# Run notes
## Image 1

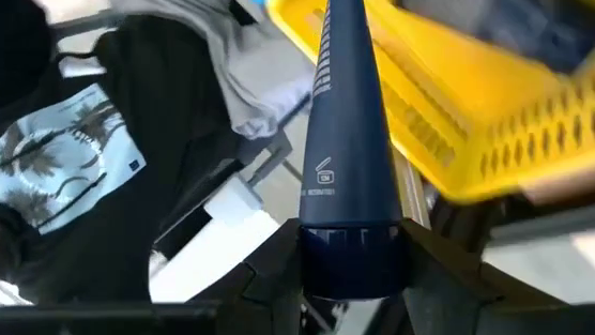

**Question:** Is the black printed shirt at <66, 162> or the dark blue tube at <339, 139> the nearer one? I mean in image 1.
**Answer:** The dark blue tube is the nearer one.

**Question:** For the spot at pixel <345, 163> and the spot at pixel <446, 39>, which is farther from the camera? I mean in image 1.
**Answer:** The spot at pixel <446, 39>.

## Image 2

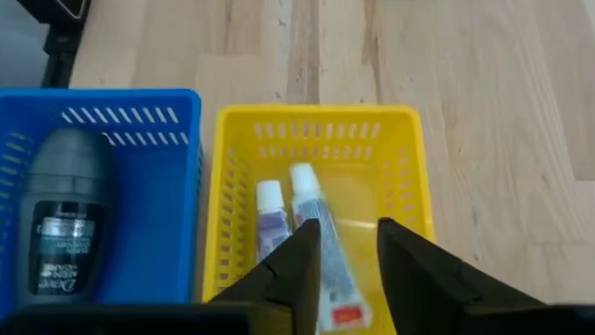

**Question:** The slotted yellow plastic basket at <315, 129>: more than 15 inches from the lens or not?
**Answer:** Nope.

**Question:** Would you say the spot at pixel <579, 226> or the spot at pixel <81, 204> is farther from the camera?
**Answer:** It's the spot at pixel <579, 226>.

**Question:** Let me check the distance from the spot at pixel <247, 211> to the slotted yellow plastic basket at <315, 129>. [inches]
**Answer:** About 2.7 inches apart.

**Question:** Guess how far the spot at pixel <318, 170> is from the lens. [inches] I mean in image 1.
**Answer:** Approximately 3.5 inches.

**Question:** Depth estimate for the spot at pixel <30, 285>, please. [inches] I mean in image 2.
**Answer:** Depth: 7.3 inches.

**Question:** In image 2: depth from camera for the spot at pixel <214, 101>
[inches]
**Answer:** The depth is 10.1 inches.

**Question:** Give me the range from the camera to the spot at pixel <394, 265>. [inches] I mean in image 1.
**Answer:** It's roughly 3.4 inches from the lens.

